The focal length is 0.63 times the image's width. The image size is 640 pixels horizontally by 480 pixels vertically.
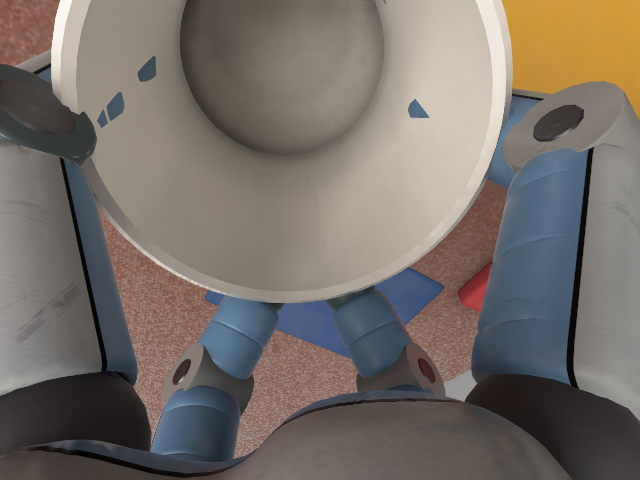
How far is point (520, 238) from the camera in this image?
64mm

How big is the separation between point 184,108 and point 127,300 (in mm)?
399

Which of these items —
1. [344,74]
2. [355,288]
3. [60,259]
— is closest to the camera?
[60,259]

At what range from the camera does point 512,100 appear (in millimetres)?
90

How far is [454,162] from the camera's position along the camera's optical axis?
0.328 feet

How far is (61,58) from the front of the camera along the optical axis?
70 millimetres

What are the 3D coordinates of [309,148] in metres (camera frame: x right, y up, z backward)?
(-0.005, 0.040, -0.178)

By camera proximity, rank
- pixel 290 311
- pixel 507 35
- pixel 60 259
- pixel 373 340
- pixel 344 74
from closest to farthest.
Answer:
pixel 60 259, pixel 507 35, pixel 373 340, pixel 344 74, pixel 290 311

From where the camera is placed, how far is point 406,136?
0.426ft

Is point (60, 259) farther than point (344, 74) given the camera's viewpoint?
No

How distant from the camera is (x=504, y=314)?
2.28 inches

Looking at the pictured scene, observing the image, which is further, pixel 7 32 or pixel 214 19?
pixel 7 32

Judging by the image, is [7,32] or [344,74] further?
[7,32]

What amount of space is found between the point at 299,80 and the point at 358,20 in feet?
0.101

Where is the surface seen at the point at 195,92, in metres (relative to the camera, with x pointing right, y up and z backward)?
(-0.049, 0.058, -0.161)

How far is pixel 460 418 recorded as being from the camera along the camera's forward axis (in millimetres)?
34

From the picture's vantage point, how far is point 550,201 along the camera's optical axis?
0.064 m

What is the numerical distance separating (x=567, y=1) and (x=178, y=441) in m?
0.387

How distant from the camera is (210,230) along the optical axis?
0.377ft

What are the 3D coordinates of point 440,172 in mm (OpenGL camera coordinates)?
(31, 17, -105)

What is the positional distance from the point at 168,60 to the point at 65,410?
0.123 metres

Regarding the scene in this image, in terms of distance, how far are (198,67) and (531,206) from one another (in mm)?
135

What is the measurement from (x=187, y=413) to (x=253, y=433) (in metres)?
0.612
